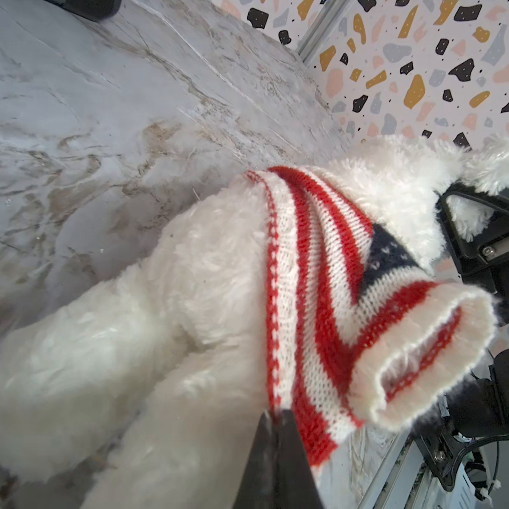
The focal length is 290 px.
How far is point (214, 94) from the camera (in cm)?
39.3
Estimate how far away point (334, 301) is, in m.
0.108
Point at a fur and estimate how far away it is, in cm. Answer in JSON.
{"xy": [124, 372], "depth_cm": 11.5}
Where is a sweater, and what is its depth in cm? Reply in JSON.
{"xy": [378, 334], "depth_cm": 9.8}
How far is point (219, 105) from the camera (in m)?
0.388
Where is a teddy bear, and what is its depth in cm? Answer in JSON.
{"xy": [282, 304], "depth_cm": 10.5}
